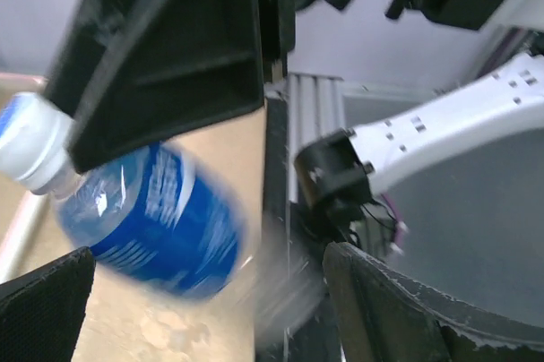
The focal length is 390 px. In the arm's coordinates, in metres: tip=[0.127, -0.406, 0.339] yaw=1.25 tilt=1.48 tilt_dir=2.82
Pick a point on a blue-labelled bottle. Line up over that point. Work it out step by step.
Blue-labelled bottle: at (147, 211)
Where the gripper would land: (217, 286)
Offset right in the image ≈ -0.028 m
Offset up in the image ≈ 0.016 m
Image right, in the arm's axes = (cos(yaw), sin(yaw)) = (cos(1.25), sin(1.25)) = (0.315, 0.949)
Image up, in the arm's axes = (-sin(yaw), cos(yaw)) = (-0.949, 0.315)
Move = offset right × image right + offset up × image up = -0.028 × (0.315, 0.949) + 0.016 × (-0.949, 0.315) = (-0.024, -0.022) m
New position = tip + move = (0.127, -0.406) + (-0.024, -0.022) = (0.103, -0.428) m
Distance to move = √((-0.024)² + (-0.022)²) = 0.033 m
Already lined up (within 0.02 m)? 0.033 ≥ 0.02, so no
